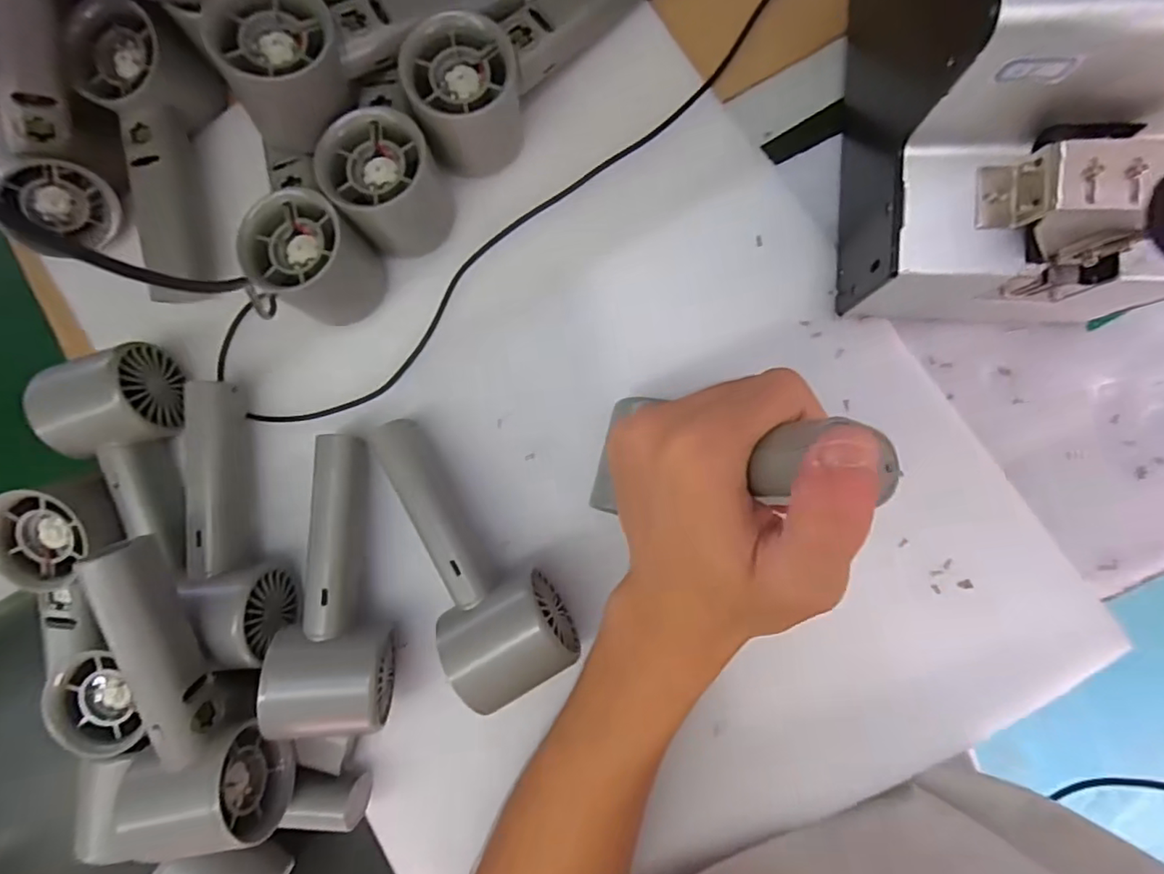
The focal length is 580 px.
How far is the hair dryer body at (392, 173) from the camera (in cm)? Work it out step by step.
Edges: (333, 122), (448, 236)
Physical size: about 8.8 cm
Apparent size = sqrt((448 - 333)^2 + (236 - 122)^2) = 162 px
Distance = focal length * physical size / apparent size = 580 * 8.8 / 162 = 31.5 cm
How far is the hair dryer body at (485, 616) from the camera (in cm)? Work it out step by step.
Edges: (380, 425), (531, 690)
Physical size: about 16.4 cm
Apparent size = sqrt((531 - 380)^2 + (690 - 425)^2) = 305 px
Distance = focal length * physical size / apparent size = 580 * 16.4 / 305 = 31.2 cm
